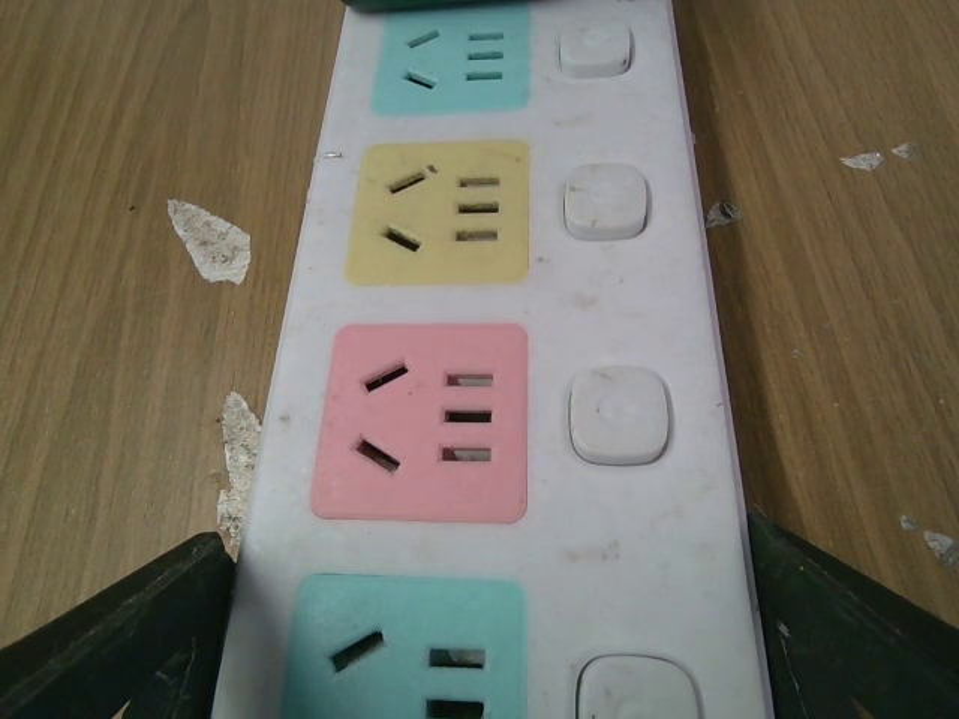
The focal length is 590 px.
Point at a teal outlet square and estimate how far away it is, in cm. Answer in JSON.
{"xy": [397, 647], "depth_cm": 8.1}
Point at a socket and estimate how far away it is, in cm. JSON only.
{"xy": [441, 216], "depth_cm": 11.1}
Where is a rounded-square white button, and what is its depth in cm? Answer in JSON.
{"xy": [618, 403], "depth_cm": 9.2}
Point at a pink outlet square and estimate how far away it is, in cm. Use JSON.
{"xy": [424, 412], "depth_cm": 9.5}
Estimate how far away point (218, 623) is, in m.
0.084
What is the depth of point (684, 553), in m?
0.083
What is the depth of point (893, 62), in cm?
15.6
